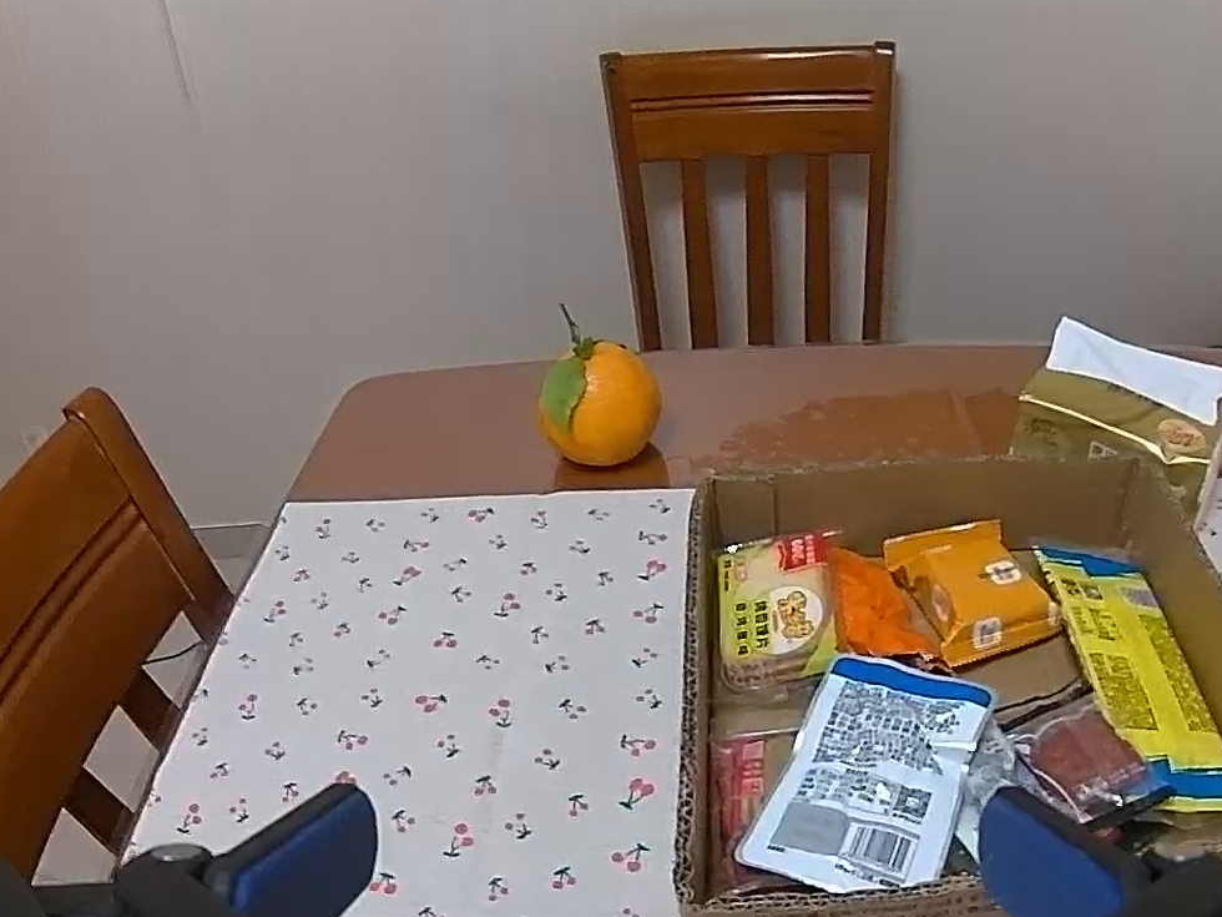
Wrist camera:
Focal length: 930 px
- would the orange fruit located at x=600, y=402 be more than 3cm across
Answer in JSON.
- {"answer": true}
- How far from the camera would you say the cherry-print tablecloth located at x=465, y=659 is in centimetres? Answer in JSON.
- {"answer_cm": 48.9}
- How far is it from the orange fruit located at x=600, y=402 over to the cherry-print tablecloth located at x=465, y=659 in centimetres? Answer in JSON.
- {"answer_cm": 18.4}
